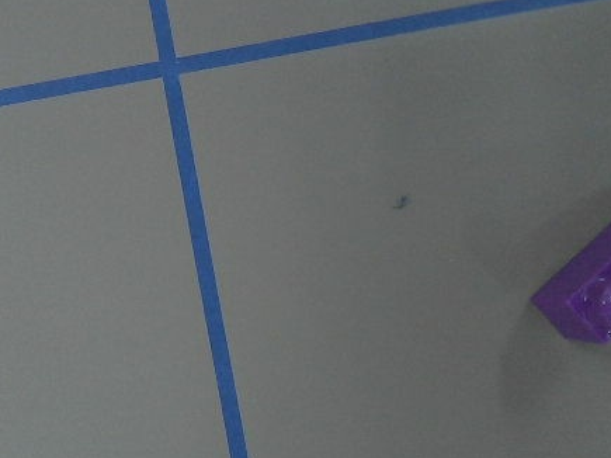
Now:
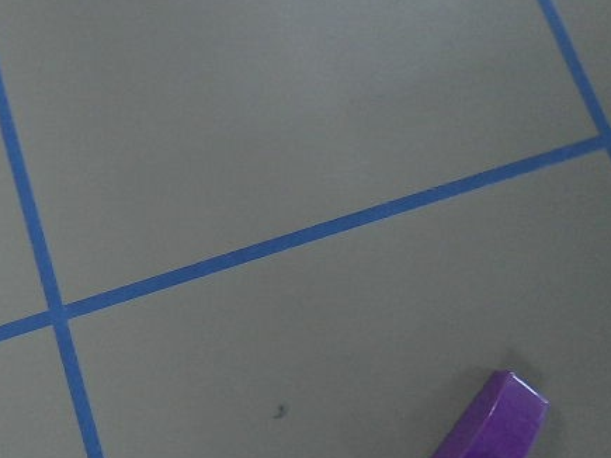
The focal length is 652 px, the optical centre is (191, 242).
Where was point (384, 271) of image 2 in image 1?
[540, 67]
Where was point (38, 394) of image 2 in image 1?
[140, 149]
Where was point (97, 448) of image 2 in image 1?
[198, 214]
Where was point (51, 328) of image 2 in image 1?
[161, 80]
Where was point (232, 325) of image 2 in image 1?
[361, 103]
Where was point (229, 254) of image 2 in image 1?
[368, 26]
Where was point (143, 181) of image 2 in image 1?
out of view
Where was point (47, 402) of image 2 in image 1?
[149, 159]
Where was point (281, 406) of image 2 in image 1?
[402, 198]
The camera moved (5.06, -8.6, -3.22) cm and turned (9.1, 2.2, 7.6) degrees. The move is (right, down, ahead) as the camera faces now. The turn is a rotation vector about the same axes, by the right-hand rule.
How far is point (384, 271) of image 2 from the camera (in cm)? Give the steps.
Match in image 1: (540, 67)
Lens distortion: small
With the camera's turn undone = (540, 67) rotated by (-9.1, -2.2, -7.6) degrees = (479, 136)
Shift in y = 136 - 271 = -135 px
Pixels from centre = 136 - 242 = -106 px
Depth = (focal length · move down - pixels from centre · move ahead) / shift = (652 · (-8.6) - (-106) · (-3.22)) / (-135) = (-5607.2 - 341.32) / (-135) = -5948.52 / (-135) = 44.1 cm
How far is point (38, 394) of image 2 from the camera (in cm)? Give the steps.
Match in image 1: (140, 149)
Lens distortion: small
With the camera's turn undone = (140, 149) rotated by (-9.1, -2.2, -7.6) degrees = (110, 262)
Shift in y = 262 - 394 = -132 px
Pixels from centre = 262 - 242 = 20 px
Depth = (focal length · move down - pixels from centre · move ahead) / shift = (652 · (-8.6) - 20 · (-3.22)) / (-132) = (-5607.2 - (-64.4)) / (-132) = -5542.8 / (-132) = 42.0 cm
